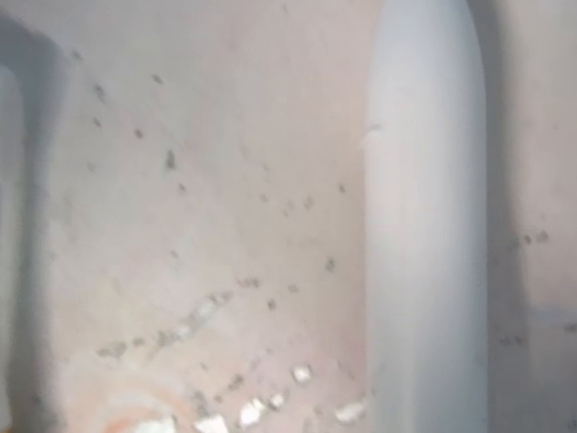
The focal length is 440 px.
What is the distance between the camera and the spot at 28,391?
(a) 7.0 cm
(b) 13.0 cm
b
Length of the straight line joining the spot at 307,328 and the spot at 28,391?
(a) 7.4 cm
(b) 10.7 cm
a
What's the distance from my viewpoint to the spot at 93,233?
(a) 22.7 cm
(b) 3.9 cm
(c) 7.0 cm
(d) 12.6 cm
d
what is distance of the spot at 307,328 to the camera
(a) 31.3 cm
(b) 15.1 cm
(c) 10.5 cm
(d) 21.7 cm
c
